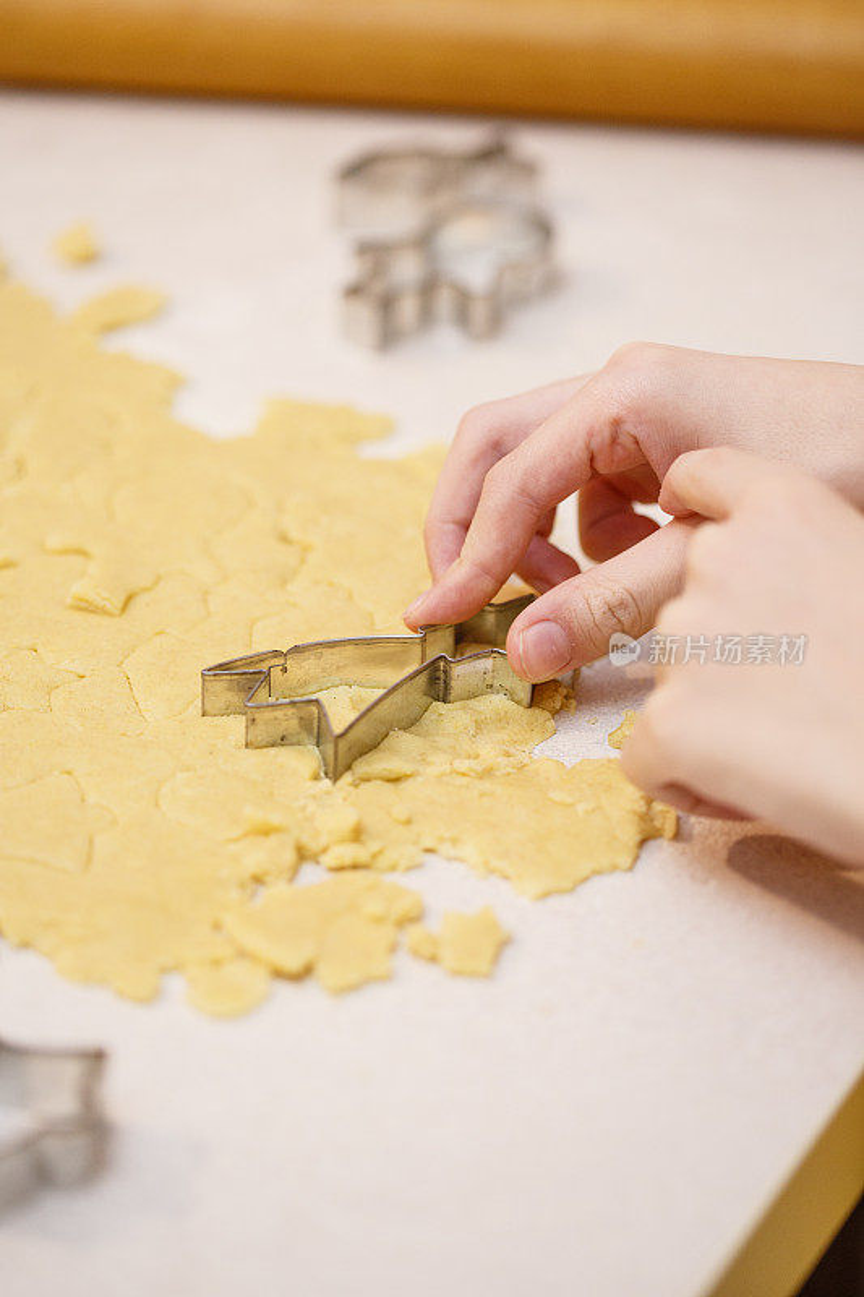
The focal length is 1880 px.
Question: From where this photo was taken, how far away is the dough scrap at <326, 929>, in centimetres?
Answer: about 39.4 centimetres

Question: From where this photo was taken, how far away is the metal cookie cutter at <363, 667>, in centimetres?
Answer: about 44.7 centimetres

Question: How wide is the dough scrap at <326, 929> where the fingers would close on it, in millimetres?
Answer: about 23 millimetres

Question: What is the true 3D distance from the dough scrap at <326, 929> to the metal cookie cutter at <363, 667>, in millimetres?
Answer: about 76 millimetres

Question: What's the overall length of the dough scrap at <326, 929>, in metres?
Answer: about 0.040 metres

